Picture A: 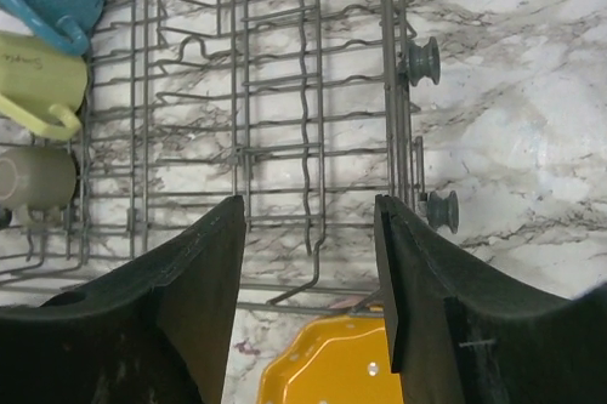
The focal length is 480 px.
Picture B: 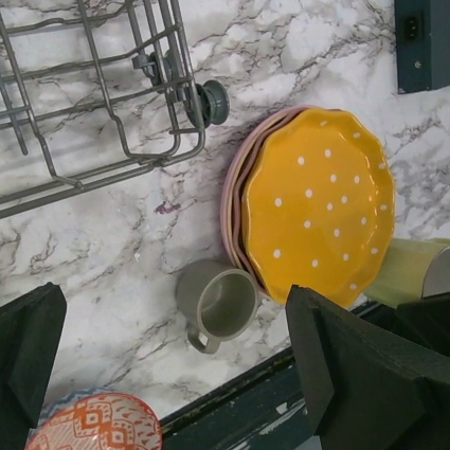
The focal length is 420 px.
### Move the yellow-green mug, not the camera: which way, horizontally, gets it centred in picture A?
right

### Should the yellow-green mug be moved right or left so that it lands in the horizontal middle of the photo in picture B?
left

